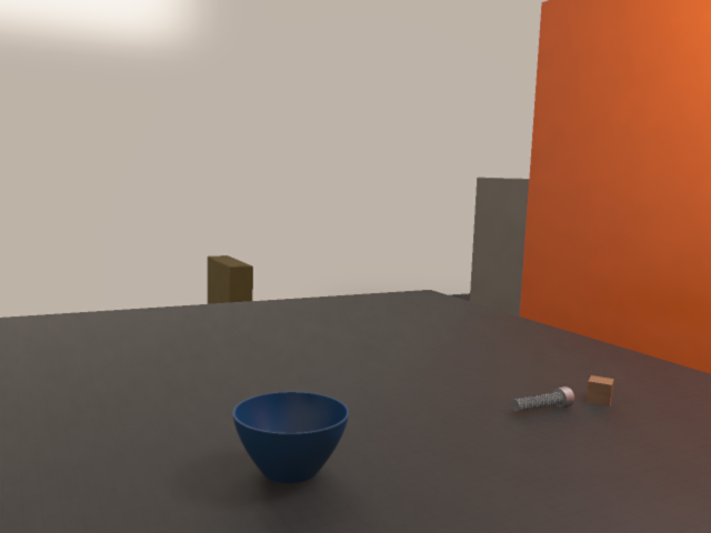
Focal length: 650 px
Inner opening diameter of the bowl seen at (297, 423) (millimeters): 79
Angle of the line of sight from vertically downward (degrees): 82
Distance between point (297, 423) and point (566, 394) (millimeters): 267
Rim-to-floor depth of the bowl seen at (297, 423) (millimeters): 38
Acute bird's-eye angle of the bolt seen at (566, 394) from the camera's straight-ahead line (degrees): 63
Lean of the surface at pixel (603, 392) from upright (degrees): 0
